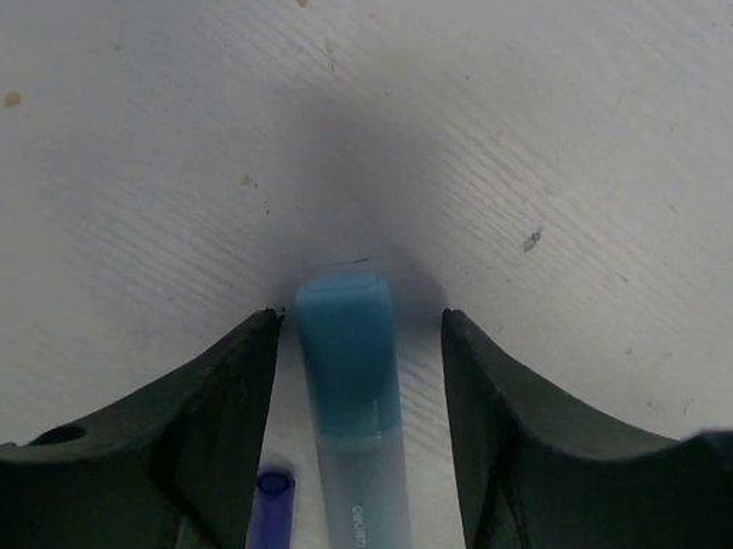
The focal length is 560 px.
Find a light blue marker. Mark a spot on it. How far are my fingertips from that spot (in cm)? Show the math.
Where the fingertips would meet: at (361, 319), depth ≈ 14.8 cm
Light blue marker: at (347, 328), depth ≈ 13.5 cm
Forward = object depth − fingertip depth = 13.5 − 14.8 = -1.3 cm
Right of the fingertips ≈ -0.3 cm
Down from the fingertips ≈ 0.0 cm
Distance = √(forward² + right² + down²) = √((-1.3)² + (-0.3)² + 0.0²) = 1.3 cm
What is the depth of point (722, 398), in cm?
16.3
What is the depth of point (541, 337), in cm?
15.5
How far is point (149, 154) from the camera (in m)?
0.14
